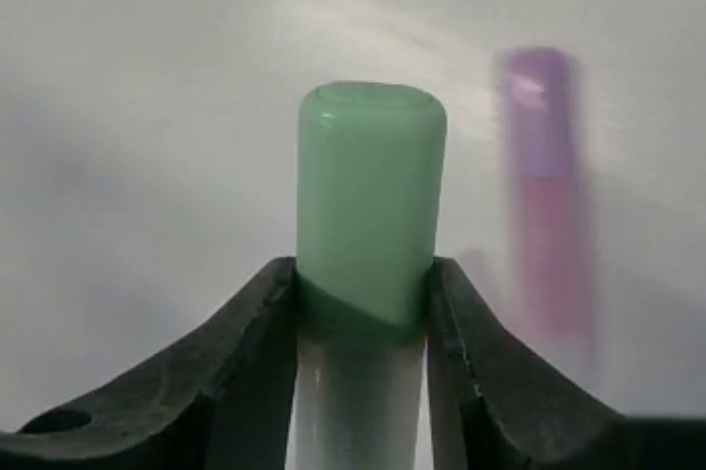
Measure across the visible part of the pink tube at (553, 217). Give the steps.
Physical size: about 2.5 cm
Edge pixels: (514, 221), (586, 215)
Apparent size = sqrt((586 - 514)^2 + (221 - 215)^2) = 72 px
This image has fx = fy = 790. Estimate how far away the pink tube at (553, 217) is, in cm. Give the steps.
Depth = focal length * physical size / apparent size = 790 * 2.5 / 72 = 27.4 cm
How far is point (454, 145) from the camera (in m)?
0.290
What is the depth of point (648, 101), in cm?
26.9
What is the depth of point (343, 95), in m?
0.124
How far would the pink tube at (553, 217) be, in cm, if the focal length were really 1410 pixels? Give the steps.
Depth = focal length * physical size / apparent size = 1410 * 2.5 / 72 = 49.0 cm
